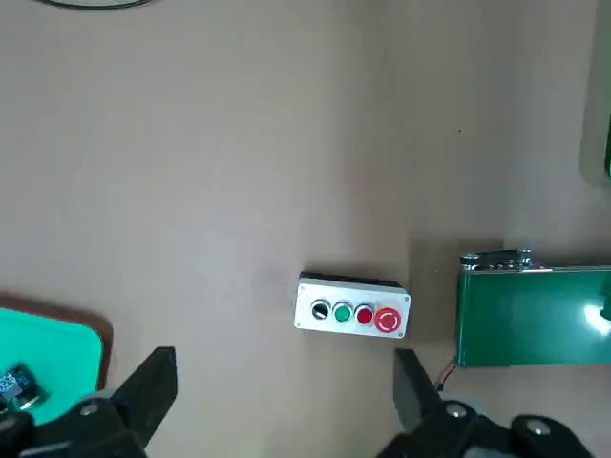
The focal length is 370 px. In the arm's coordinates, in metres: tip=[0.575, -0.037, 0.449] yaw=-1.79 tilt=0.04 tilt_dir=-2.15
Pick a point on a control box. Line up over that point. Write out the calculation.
Control box: at (331, 302)
Where the gripper would land: (297, 226)
Offset right in the picture ≈ 0.051 m
Offset up in the picture ≈ -0.106 m
Picture right, in the arm's axes = (cos(yaw), sin(yaw)) = (cos(-1.79), sin(-1.79)) = (-0.217, -0.976)
Picture up, in the arm's axes = (-sin(yaw), cos(yaw)) = (0.976, -0.217)
Move = offset right × picture right + offset up × picture up = 0.051 × (-0.217, -0.976) + (-0.106) × (0.976, -0.217) = (-0.115, -0.027) m
New position = tip + move = (0.575, -0.037) + (-0.115, -0.027) = (0.460, -0.064) m
Length of the move = √((-0.115)² + (-0.027)²) = 0.118 m
Already lined up (within 0.02 m)? 0.118 ≥ 0.02, so no
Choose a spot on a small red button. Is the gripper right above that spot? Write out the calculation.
Small red button: at (387, 320)
Where the gripper would land: (297, 226)
Offset right in the picture ≈ 0.131 m
Offset up in the picture ≈ -0.129 m
Picture right, in the arm's axes = (cos(yaw), sin(yaw)) = (cos(-1.79), sin(-1.79)) = (-0.217, -0.976)
Picture up, in the arm's axes = (-sin(yaw), cos(yaw)) = (0.976, -0.217)
Move = offset right × picture right + offset up × picture up = 0.131 × (-0.217, -0.976) + (-0.129) × (0.976, -0.217) = (-0.154, -0.100) m
New position = tip + move = (0.575, -0.037) + (-0.154, -0.100) = (0.421, -0.137) m
Length of the move = √((-0.154)² + (-0.100)²) = 0.184 m
Lined up (within 0.02 m)? 0.184 ≥ 0.02, so no
